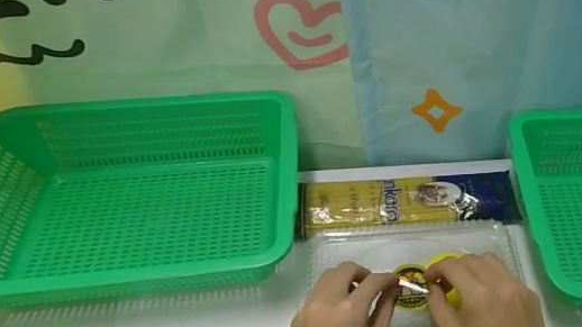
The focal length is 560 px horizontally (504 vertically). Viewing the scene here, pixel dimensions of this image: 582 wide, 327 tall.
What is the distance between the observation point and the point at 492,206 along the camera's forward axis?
0.62 m

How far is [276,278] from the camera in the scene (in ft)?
2.06

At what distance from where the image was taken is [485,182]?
0.65m

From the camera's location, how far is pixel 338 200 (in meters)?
0.67

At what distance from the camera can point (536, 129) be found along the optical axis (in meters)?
0.61

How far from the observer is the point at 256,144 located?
0.75 meters

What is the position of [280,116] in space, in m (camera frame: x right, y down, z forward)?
(-0.012, -0.062, 0.677)

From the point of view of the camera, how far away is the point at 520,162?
22.70 inches

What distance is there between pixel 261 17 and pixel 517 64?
0.29 meters

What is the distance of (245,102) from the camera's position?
0.70 m

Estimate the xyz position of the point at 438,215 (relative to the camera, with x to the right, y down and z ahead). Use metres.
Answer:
(0.169, 0.069, 0.633)

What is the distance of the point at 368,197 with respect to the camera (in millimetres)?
665

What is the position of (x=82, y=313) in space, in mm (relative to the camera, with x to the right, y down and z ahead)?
(-205, 169, 649)
